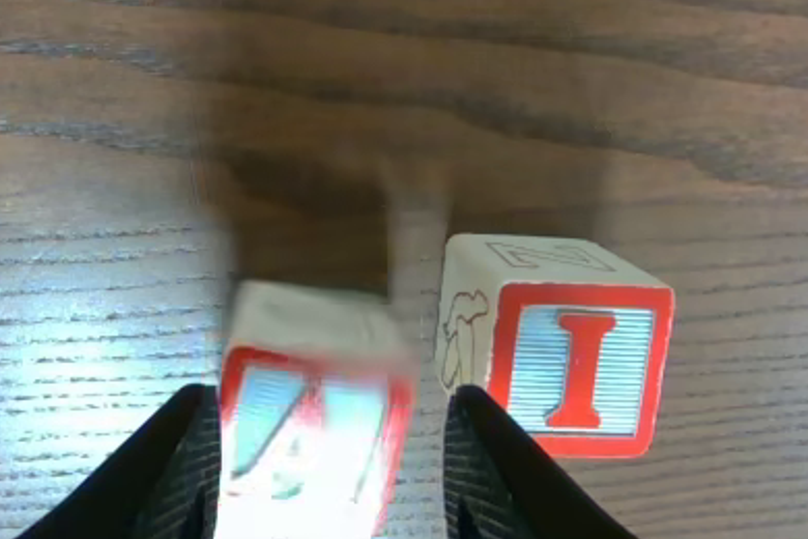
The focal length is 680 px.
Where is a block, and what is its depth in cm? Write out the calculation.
Position in the image: (554, 326)
Edge pixels: (438, 334), (665, 357)
Span in pixels = √((665 - 438)² + (357 - 334)²) = 228 px
Actual span ≈ 3.9 cm
Depth = focal length · actual span / span in pixels = 680 · 3.9 / 228 = 11.6 cm
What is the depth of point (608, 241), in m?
0.138
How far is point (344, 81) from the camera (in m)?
0.128
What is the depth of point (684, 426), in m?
0.147
